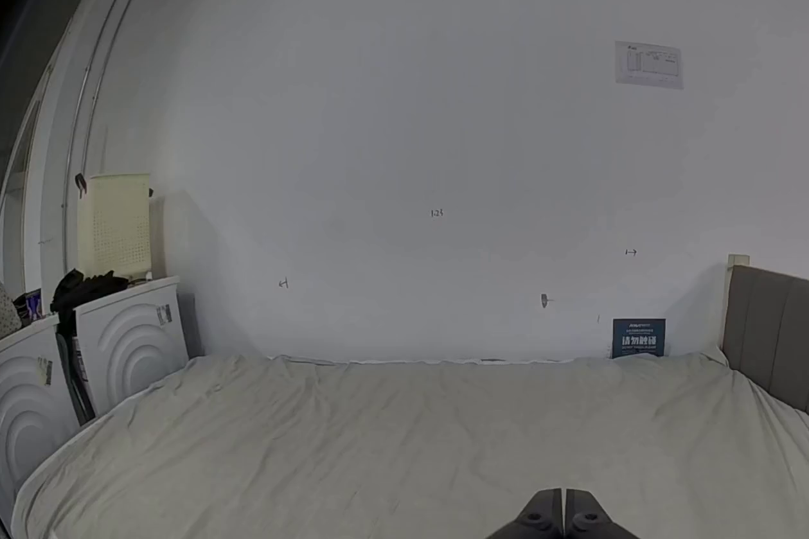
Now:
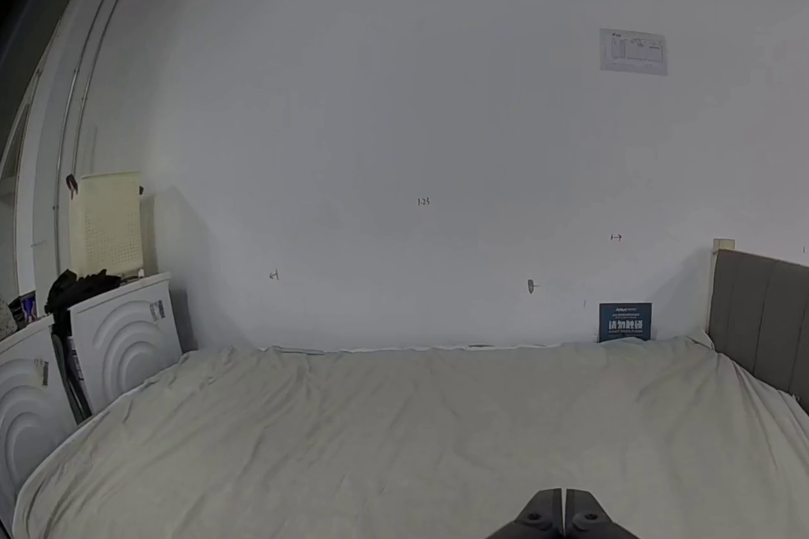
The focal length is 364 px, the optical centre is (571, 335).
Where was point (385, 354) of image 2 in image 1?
[395, 367]
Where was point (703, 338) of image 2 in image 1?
[717, 355]
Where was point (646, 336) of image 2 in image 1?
[660, 353]
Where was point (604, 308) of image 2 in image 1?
[617, 323]
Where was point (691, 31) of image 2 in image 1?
[706, 45]
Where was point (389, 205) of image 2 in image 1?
[401, 216]
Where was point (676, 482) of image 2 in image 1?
[696, 503]
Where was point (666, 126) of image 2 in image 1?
[681, 140]
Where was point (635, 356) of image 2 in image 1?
[649, 373]
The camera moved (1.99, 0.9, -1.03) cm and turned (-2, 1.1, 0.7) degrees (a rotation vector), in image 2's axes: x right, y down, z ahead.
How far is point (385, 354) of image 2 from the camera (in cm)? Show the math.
Same point in image 1: (395, 367)
Lens distortion: too large to triangulate
Depth by eye: about 102.7 cm
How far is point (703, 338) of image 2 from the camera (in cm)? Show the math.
Same point in image 1: (717, 355)
Lens distortion: small
Without the rotation = (717, 355) rotated by (2, -1.1, -0.7) degrees = (709, 340)
Disparity in x = 709 - 703 = 6 px, too small to triangulate
Depth by eye: about 109.2 cm
